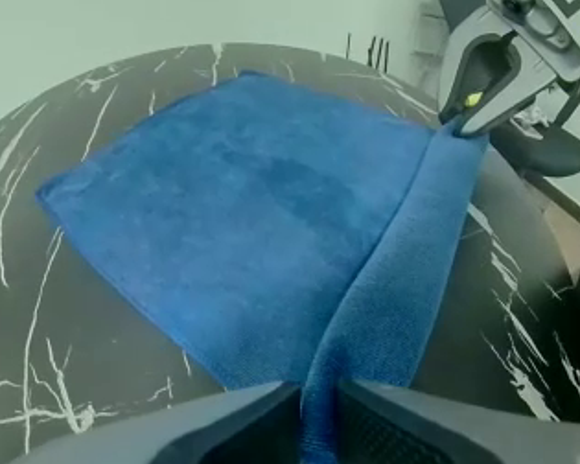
> Tell me how far into the scene the surface at column 269, row 85 sits, measured from the camera. Give it in cm. Answer in a sentence.
I'd say 33.2 cm.
> Range to the surface at column 319, row 278, in cm? Tell me briefly.
16.1 cm, roughly.
> What's the range from the camera to the surface at column 188, row 214, in cm? Tell me briefly.
Maybe 19.4 cm.
